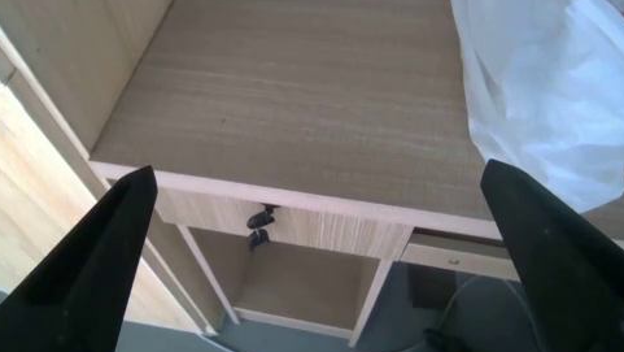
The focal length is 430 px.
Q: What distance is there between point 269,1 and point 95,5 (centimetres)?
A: 19.9 centimetres
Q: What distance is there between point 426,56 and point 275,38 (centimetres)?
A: 16.3 centimetres
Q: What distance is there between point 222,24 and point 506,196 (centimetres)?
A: 42.9 centimetres
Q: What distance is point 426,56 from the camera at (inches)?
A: 18.6 inches
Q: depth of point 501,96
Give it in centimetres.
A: 34.7 centimetres
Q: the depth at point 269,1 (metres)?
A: 0.503 metres
